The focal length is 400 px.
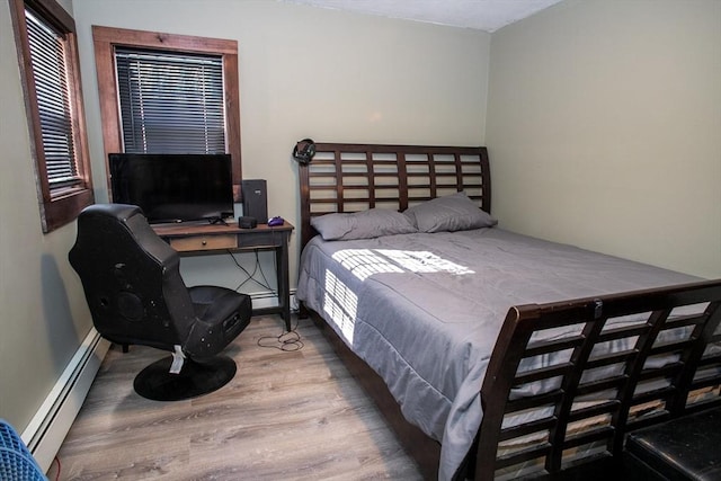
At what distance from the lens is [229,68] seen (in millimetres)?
2967

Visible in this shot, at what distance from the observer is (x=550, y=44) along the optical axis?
10.0 feet

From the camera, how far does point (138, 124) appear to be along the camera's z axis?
2.89 meters

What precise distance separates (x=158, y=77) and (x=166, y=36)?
0.92 feet

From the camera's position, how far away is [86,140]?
267 centimetres

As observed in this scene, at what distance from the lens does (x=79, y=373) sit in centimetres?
213

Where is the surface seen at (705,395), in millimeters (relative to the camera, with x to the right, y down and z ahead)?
(1432, 645, 1666)

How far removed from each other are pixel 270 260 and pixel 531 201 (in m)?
2.23

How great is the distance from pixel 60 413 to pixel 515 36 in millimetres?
4003

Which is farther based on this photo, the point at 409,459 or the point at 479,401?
the point at 409,459

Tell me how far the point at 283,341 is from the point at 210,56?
2160mm

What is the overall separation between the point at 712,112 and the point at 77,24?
3807 mm

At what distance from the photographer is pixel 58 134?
7.70 feet

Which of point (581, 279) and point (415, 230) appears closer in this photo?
point (581, 279)

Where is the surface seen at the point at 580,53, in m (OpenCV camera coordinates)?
(1.54, -1.31, 2.81)

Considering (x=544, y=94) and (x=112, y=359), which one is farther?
(x=544, y=94)

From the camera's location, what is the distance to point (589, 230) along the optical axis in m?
2.83

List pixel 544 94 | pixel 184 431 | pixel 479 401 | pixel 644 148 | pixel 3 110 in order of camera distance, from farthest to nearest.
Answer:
pixel 544 94, pixel 644 148, pixel 184 431, pixel 3 110, pixel 479 401

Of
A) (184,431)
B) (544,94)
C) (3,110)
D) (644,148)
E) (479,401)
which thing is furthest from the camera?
(544,94)

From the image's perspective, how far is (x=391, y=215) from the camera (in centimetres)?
320

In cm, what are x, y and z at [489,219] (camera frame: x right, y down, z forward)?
(111, -18, 345)

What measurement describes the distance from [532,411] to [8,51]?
98.2 inches

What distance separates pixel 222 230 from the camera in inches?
106
